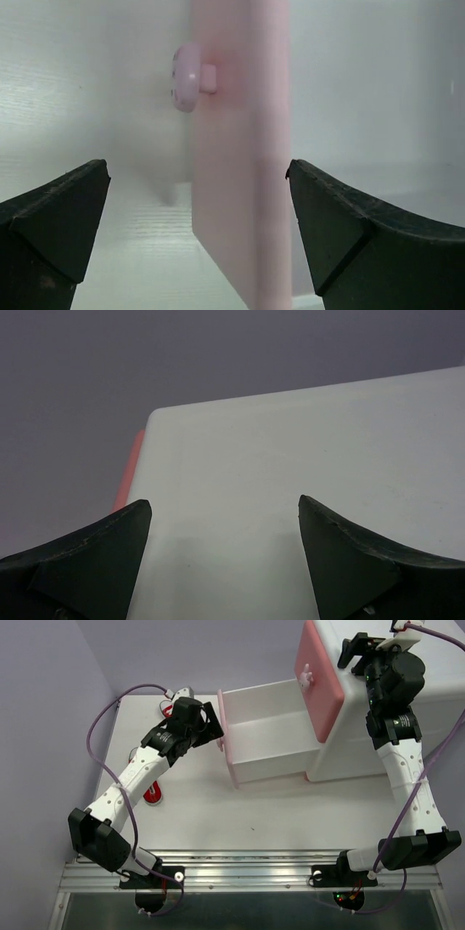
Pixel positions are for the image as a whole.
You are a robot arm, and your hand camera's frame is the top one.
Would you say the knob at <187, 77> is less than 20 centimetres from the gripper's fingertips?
Yes.

